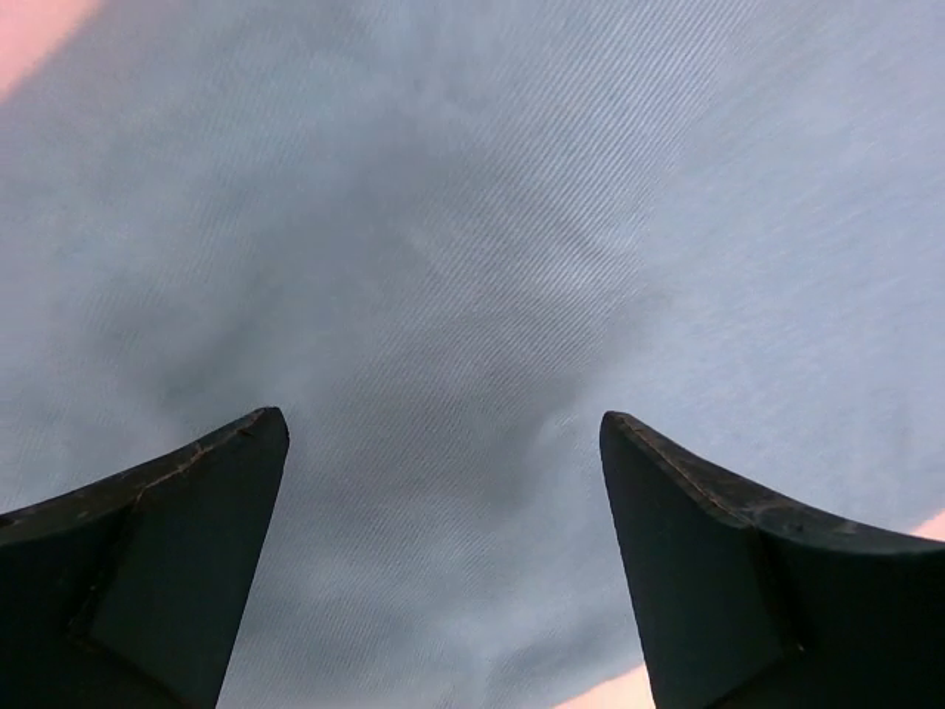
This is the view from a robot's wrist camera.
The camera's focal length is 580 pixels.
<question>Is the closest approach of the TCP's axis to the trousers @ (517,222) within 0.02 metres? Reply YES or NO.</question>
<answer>NO</answer>
